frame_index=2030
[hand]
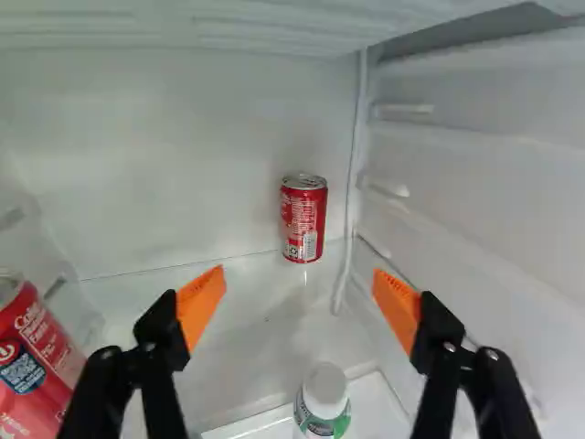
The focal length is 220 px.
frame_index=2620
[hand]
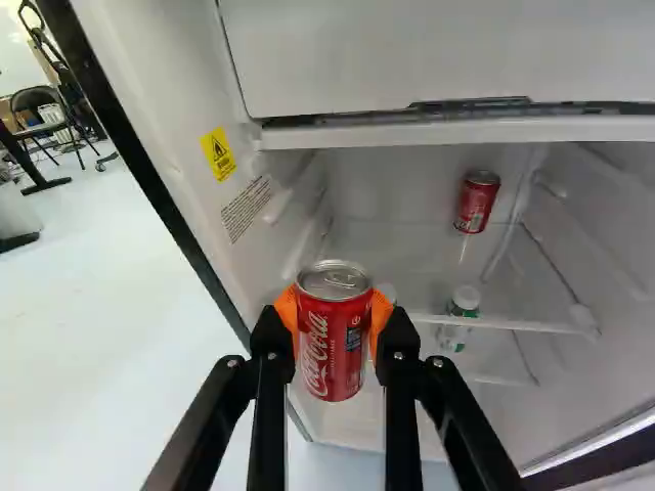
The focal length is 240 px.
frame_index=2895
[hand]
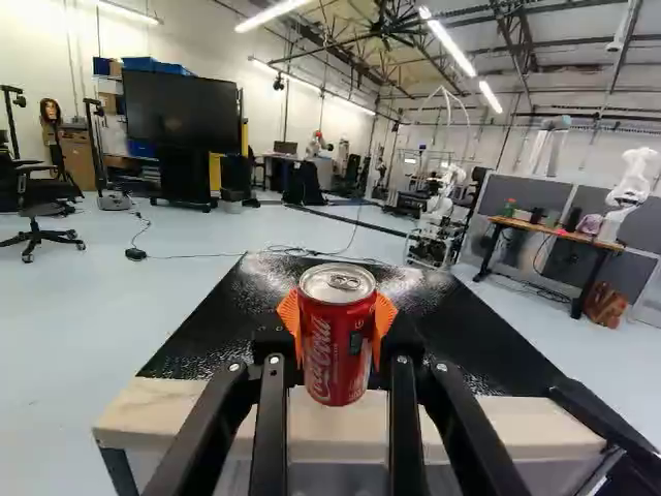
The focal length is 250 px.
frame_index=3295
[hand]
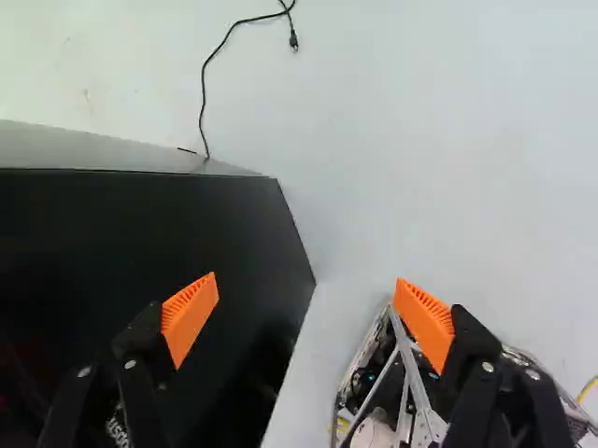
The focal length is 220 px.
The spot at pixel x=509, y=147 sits 71 centimetres from the camera.
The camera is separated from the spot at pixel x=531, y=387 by 9 centimetres.
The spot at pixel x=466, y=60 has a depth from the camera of 69 centimetres.
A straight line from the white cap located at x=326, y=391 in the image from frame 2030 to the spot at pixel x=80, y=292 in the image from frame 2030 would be 31 centimetres long.
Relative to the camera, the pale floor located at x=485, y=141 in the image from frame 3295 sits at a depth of 72 centimetres.
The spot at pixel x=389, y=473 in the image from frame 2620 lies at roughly 8 centimetres from the camera.
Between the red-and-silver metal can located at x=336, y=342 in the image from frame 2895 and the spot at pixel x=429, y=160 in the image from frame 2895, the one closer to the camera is the red-and-silver metal can located at x=336, y=342 in the image from frame 2895.
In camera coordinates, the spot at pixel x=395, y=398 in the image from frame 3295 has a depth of 60 centimetres.
